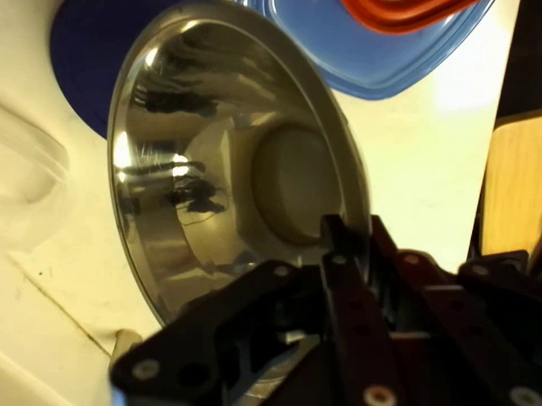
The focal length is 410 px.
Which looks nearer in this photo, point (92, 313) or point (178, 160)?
point (178, 160)

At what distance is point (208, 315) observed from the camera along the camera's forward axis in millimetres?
100

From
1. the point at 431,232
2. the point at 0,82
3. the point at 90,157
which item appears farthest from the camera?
the point at 431,232

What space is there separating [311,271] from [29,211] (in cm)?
47.9

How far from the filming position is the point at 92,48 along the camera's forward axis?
0.362m

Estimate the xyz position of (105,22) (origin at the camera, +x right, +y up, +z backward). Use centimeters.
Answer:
(-13.8, 15.0, -34.7)

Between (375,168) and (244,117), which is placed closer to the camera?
(244,117)

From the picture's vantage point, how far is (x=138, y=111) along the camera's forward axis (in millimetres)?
240

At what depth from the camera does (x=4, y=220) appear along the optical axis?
1.673ft

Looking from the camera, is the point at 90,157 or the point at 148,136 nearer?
the point at 148,136

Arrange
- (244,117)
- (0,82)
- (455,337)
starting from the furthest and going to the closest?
(0,82), (244,117), (455,337)

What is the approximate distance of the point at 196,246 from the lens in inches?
10.53

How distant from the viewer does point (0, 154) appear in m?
0.446

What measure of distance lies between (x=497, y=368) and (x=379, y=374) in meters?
0.022

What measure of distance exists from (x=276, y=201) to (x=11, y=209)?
401mm

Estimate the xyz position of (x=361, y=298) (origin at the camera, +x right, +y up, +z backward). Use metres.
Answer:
(0.022, -0.023, -0.100)

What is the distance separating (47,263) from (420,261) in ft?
1.829

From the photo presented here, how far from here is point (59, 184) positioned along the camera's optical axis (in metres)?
0.473

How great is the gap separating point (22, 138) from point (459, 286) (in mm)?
450

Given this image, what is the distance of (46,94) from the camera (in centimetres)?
40.0

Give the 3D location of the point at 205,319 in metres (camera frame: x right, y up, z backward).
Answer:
(-0.015, -0.028, -0.098)

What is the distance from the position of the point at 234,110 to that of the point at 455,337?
0.587 ft

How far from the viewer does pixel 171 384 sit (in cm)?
8.2
